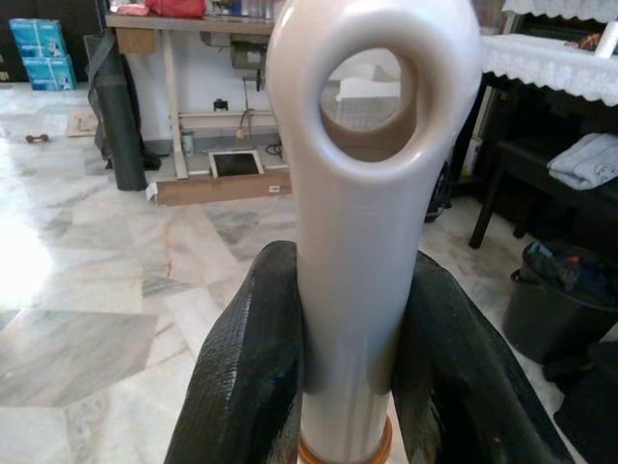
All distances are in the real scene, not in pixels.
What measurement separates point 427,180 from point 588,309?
110.7 cm

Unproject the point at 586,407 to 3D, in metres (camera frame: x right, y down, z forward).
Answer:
(0.606, 0.392, 0.869)

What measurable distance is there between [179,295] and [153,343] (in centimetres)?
18.5

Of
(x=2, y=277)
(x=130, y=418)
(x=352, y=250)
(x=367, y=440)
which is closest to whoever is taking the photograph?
(x=352, y=250)

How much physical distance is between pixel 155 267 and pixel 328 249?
4.391ft

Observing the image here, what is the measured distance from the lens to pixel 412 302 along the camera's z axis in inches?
2.88

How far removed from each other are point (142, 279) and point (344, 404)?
1.28 meters

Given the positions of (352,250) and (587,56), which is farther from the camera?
(587,56)

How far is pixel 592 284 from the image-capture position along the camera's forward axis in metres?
0.98

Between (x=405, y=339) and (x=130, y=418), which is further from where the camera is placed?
(x=130, y=418)

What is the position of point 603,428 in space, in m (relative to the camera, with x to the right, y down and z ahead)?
(0.613, 0.419, 0.832)

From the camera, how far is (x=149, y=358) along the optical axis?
99.5 centimetres

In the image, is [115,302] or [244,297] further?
[115,302]

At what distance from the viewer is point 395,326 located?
72 millimetres

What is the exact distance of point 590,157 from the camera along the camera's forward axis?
42.42 inches

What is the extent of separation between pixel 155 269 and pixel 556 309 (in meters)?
1.17

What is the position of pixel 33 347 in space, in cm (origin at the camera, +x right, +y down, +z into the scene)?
(-71.0, 29.7, 99.3)

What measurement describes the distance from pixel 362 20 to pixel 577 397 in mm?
1100

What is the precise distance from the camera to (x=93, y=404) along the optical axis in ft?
2.91

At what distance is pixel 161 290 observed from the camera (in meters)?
1.20

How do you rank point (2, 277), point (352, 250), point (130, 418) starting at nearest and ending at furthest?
point (352, 250), point (130, 418), point (2, 277)

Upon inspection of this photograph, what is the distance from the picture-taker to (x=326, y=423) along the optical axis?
86 mm

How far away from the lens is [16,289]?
45.42 inches
